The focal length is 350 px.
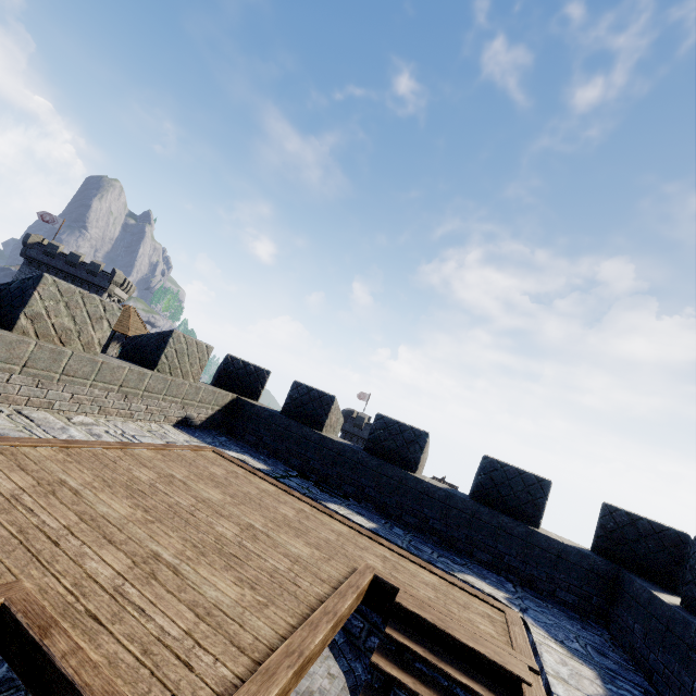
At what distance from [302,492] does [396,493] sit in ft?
6.99

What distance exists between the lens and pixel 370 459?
7996 mm

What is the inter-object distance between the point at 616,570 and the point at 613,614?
69cm

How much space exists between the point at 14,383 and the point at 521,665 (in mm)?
7346

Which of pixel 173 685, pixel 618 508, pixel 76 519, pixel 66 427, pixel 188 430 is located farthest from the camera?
pixel 188 430

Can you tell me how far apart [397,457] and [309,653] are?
225 inches

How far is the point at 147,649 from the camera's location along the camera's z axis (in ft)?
7.06

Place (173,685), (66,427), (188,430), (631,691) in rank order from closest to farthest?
(173,685)
(631,691)
(66,427)
(188,430)

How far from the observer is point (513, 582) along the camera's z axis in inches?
255

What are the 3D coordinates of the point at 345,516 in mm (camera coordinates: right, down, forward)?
(-50, 3093, 6406)

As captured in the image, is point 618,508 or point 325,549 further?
point 618,508

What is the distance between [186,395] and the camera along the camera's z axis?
26.3 feet

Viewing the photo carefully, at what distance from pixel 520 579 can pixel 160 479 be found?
21.5 ft

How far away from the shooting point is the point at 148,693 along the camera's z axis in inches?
74.7

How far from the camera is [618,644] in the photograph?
541cm

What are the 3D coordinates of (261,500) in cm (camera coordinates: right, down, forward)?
(-136, 240, 547)

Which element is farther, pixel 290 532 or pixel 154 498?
pixel 290 532

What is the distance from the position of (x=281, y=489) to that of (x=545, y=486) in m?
5.26

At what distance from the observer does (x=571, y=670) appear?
4.03 meters

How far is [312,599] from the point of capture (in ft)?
11.1

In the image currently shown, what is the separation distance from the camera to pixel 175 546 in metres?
3.35

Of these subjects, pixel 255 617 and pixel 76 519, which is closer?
pixel 255 617

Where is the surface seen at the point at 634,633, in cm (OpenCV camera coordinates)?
(420, 418, 510)
